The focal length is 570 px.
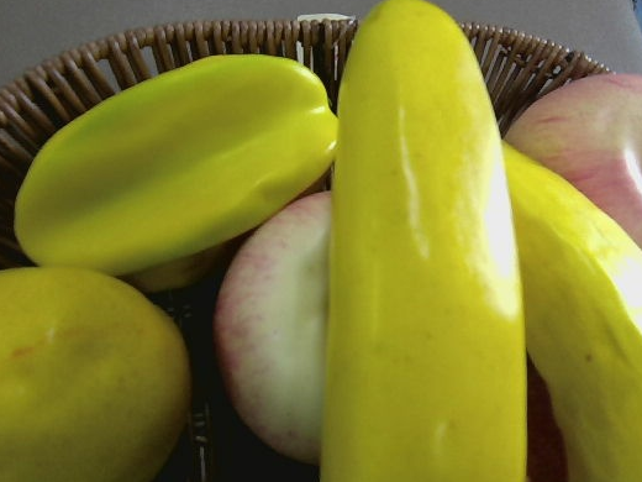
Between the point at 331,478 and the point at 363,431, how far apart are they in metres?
0.012

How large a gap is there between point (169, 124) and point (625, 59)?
0.254 m

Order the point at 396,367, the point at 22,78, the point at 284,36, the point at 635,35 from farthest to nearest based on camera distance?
1. the point at 635,35
2. the point at 284,36
3. the point at 22,78
4. the point at 396,367

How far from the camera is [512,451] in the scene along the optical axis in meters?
0.105

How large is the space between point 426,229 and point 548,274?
1.87 inches

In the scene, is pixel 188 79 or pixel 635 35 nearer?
pixel 188 79

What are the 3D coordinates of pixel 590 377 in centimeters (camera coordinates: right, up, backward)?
(6.4, -3.2, -13.5)

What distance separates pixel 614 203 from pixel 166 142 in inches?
5.21

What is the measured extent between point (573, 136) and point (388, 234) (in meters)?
0.095

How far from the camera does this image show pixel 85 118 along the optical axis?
15.7 cm

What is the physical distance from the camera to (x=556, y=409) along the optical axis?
146mm

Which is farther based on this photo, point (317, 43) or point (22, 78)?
point (317, 43)

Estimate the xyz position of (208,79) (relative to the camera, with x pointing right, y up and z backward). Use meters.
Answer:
(-0.032, 0.046, -0.163)

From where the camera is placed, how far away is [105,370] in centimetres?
12.9

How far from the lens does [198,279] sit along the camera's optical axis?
0.185 metres

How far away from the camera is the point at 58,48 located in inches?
9.34

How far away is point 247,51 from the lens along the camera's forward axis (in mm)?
207

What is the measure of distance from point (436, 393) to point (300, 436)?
51mm

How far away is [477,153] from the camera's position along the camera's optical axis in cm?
12.2

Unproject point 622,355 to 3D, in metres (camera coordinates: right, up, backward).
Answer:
(0.069, -0.026, -0.129)

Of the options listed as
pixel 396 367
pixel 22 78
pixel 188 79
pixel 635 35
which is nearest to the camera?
pixel 396 367

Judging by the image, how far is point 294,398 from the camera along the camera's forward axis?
0.140 m

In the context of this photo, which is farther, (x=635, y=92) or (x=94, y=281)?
(x=635, y=92)
